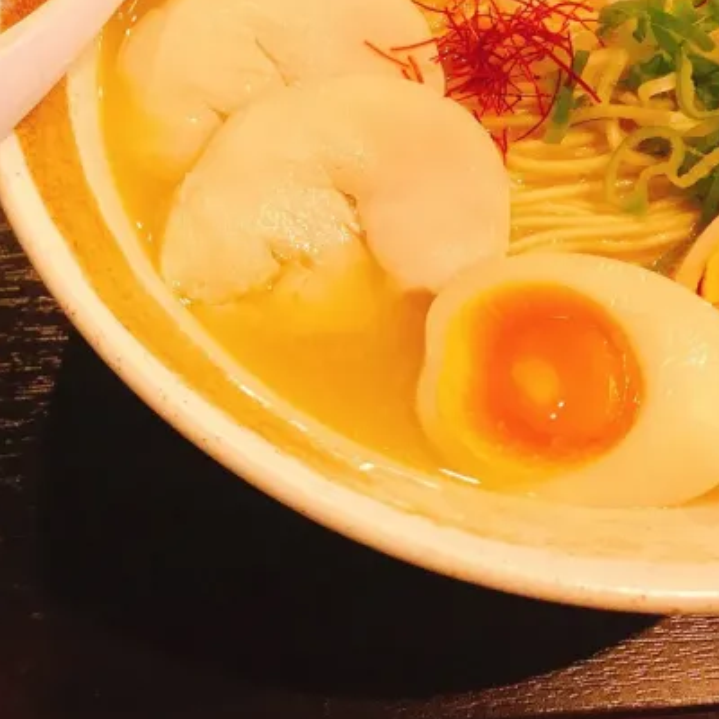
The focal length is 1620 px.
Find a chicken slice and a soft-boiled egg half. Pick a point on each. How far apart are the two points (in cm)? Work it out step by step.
Chicken slice: pixel (337, 191), depth ≈ 28.4 cm
Soft-boiled egg half: pixel (586, 383), depth ≈ 25.2 cm
Gap in the image plane ≈ 4.5 cm
Depth gap = 28.4 - 25.2 = 3.2 cm
Straight-line distance = √(gap in the image plane² + depth gap²) = √(4.5² + 3.2²) = 5.5 cm
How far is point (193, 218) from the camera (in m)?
0.278
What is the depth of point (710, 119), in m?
0.287
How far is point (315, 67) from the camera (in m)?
0.299
